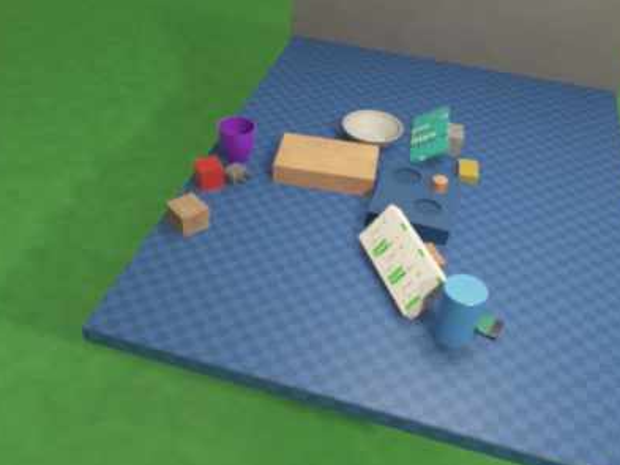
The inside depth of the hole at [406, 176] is 0.6 cm.
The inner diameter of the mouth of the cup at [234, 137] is 6.2 cm.
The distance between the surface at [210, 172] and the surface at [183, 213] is 11.7 cm.
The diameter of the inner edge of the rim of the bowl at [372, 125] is 11.0 cm.
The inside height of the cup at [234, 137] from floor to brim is 6.2 cm.
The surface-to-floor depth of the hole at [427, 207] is 0.6 cm.
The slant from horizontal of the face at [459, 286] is 0 degrees.
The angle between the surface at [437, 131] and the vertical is 58 degrees.
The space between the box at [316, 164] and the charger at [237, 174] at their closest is 3.6 cm.
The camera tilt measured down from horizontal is 40 degrees.
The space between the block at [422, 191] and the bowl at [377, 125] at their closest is 5.7 cm.
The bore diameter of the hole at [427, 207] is 4.5 cm.
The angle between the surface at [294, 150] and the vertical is 90 degrees.
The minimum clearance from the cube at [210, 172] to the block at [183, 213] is 5.2 cm.
